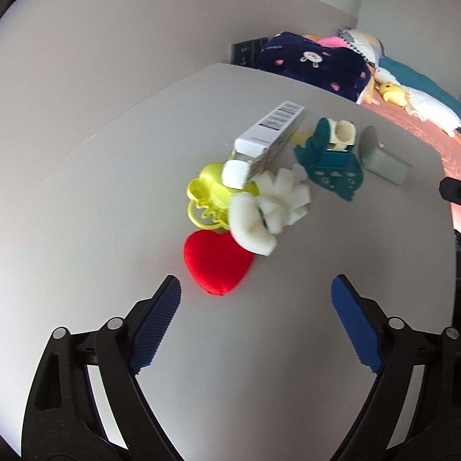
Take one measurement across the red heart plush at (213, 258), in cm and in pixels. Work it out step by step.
True span: about 4.5 cm
Edges: (188, 236), (239, 282)
Span in pixels = sqrt((239 - 188)^2 + (282 - 236)^2) = 69 px
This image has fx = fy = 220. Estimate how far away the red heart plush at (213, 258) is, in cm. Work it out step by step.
Distance = focal length * true span / span in pixels = 220 * 4.5 / 69 = 14.3 cm
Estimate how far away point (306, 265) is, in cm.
16.2
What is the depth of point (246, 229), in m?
0.127
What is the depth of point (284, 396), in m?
0.112
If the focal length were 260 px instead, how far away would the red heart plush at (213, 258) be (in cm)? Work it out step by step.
Distance = focal length * true span / span in pixels = 260 * 4.5 / 69 = 17.0 cm
